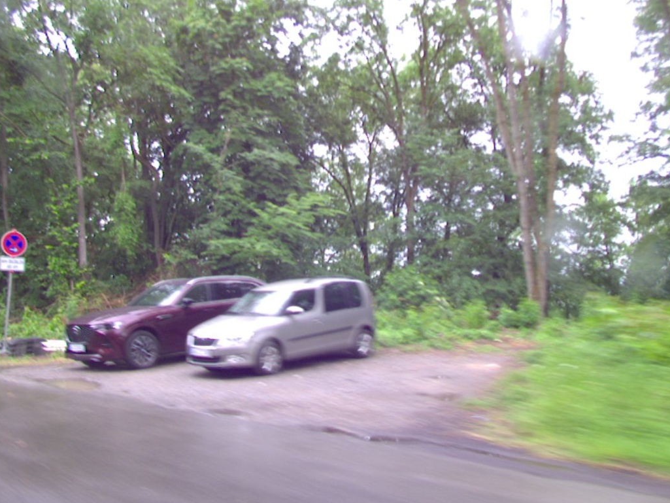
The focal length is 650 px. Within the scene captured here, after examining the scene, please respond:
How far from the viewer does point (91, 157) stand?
28.8 meters

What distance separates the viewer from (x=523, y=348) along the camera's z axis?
1352 centimetres

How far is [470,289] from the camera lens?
24774 millimetres

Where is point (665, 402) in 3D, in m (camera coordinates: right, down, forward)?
(3.40, 1.51, 6.70)

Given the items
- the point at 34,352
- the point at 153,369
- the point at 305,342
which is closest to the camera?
the point at 305,342

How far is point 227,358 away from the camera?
1052cm

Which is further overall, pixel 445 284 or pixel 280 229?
pixel 445 284

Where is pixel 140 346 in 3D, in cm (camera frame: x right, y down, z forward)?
(-369, 175, 1219)

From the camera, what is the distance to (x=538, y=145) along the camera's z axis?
27.9 meters

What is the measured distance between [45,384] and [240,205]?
1438 cm

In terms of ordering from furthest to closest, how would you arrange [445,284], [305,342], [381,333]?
[445,284], [381,333], [305,342]

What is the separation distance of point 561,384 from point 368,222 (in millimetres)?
33913

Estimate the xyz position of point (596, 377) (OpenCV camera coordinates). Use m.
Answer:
(2.91, 1.37, 7.27)

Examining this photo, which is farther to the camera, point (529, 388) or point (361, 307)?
point (361, 307)

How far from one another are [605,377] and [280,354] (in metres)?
5.37

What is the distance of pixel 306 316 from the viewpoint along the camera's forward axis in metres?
11.7

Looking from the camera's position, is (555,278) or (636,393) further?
(555,278)

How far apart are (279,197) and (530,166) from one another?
9.54 meters

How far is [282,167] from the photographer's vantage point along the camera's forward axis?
2450 centimetres

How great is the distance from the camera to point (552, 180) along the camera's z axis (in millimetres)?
27946

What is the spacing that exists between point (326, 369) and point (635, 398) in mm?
6094

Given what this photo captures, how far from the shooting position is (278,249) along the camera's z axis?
21.6m

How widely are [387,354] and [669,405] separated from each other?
737 centimetres
